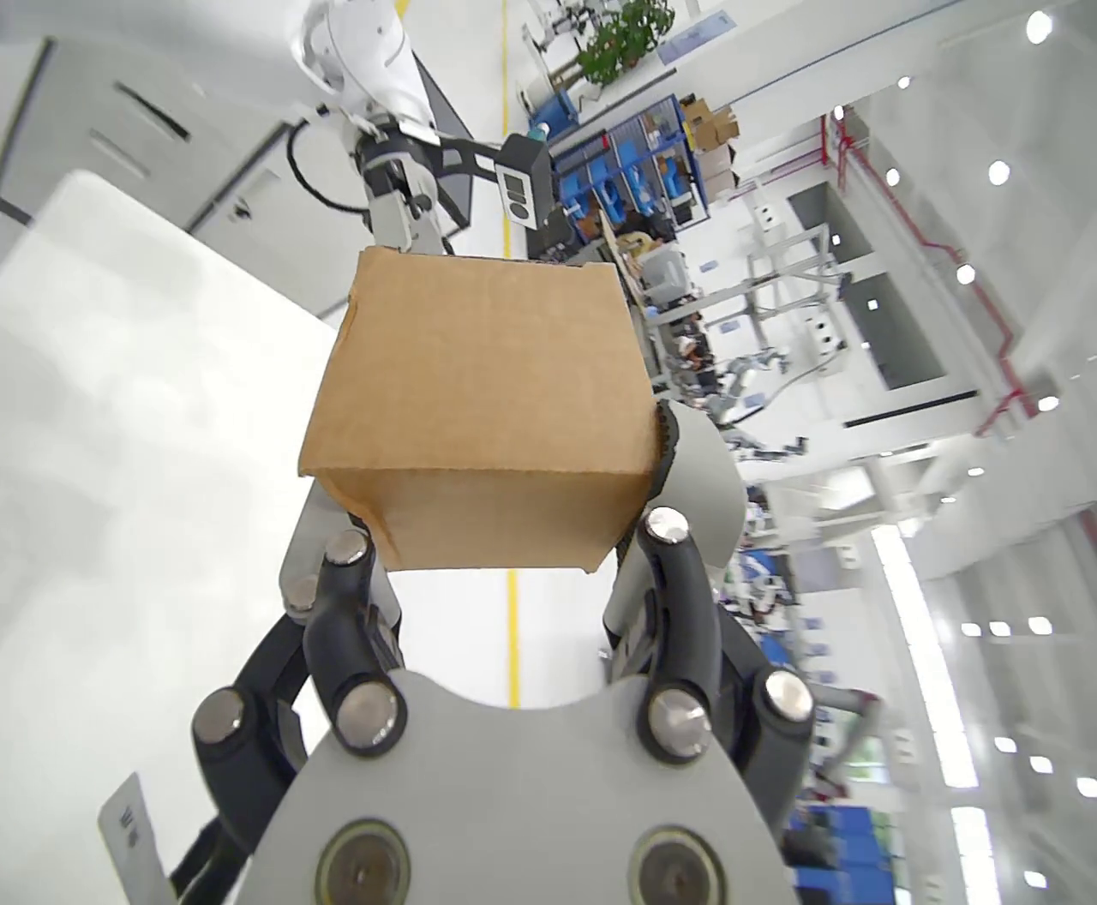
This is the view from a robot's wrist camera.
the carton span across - 79 millimeters.
